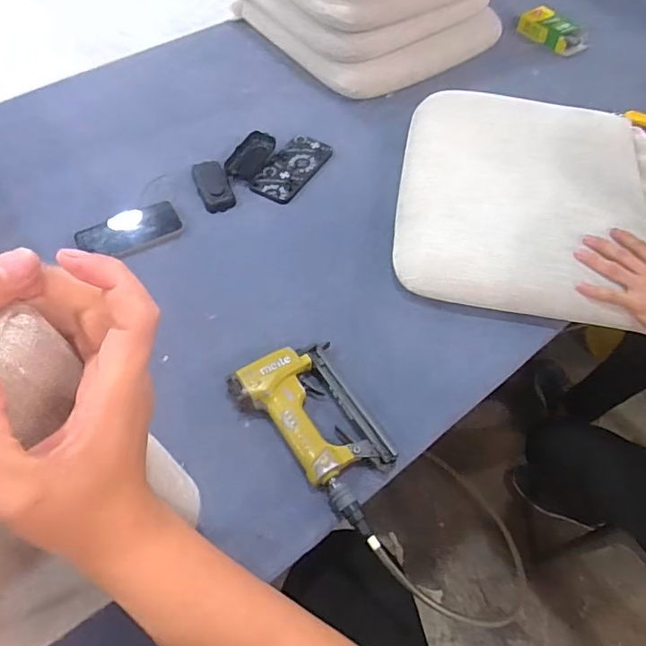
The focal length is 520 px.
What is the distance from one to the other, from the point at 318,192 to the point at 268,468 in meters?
0.485

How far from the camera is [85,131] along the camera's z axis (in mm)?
968

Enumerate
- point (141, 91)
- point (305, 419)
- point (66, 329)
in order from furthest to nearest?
point (141, 91) → point (305, 419) → point (66, 329)

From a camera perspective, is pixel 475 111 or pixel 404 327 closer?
pixel 404 327

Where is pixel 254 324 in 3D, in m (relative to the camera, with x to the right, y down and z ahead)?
(-0.098, 0.002, 0.744)

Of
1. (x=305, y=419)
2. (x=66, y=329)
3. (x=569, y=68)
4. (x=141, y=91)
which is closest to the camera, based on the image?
(x=66, y=329)

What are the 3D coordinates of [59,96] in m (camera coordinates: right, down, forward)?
(-0.536, -0.461, 1.055)

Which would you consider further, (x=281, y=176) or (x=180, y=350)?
(x=281, y=176)

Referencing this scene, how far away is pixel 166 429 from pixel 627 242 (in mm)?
691

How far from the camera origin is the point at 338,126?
1.018m

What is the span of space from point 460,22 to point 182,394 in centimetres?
99.3

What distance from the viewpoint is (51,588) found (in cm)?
37.8

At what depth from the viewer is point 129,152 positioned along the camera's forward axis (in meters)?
0.947

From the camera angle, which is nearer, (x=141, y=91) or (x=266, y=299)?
(x=266, y=299)

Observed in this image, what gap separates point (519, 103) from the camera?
0.925 meters

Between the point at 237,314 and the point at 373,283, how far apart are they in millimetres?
206

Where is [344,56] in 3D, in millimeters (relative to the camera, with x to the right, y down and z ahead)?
(41, -516, 999)

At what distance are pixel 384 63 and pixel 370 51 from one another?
59mm

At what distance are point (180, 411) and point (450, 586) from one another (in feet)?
3.118

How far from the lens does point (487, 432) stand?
1512 mm

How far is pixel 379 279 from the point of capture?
0.779 m

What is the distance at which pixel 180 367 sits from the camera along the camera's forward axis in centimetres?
70.0

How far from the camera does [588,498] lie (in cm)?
117.4
